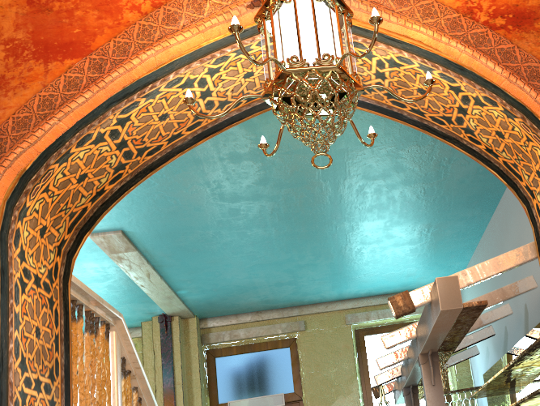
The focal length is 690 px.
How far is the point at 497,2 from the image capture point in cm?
492

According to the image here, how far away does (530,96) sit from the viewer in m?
4.55

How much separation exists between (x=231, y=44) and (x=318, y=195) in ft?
10.2

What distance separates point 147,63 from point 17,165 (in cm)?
99

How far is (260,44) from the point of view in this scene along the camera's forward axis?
5.29m

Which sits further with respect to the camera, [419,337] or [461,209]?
[461,209]

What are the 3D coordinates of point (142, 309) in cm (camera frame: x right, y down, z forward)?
(-189, 168, 1141)

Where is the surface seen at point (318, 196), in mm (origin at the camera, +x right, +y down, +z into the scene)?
(537, -77, 8037)

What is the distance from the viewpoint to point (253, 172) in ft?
24.2

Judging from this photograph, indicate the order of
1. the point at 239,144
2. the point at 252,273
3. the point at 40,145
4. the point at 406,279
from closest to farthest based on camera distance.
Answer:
the point at 40,145 → the point at 239,144 → the point at 252,273 → the point at 406,279

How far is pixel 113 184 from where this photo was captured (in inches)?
223

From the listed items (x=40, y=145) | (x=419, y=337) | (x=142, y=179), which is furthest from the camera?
(x=419, y=337)

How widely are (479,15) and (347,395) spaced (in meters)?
8.01

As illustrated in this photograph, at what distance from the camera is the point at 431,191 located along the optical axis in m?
8.14

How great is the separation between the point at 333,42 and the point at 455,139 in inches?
89.5

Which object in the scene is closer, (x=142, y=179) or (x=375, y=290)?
(x=142, y=179)

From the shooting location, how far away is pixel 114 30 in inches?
200

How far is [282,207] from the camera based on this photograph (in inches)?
325

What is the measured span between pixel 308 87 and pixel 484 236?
6775mm

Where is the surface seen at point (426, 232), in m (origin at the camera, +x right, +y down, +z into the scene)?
(2.10, 0.37, 9.36)

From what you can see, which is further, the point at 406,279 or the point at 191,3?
the point at 406,279

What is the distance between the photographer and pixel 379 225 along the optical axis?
900cm

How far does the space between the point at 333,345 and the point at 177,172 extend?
5.64 meters
